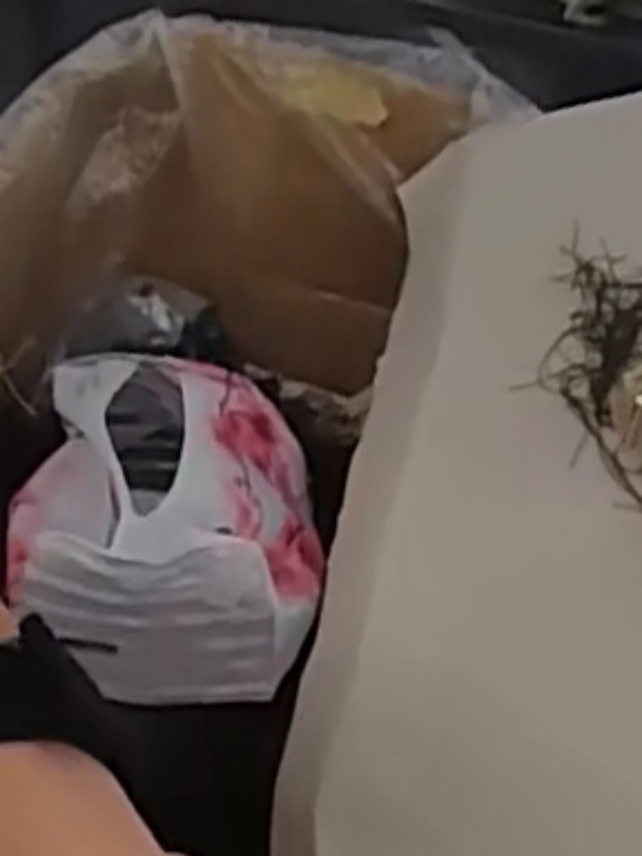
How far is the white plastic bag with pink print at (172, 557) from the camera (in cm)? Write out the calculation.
Opposite edges: (163, 356), (163, 706)
Real size ≈ 12.7 cm
Apparent size = 706 − 356 = 350 px
Focal length ≈ 1360 px
Distance = focal length × real size ÷ apparent size = 1360 × 12.7 ÷ 350 = 49.3 cm
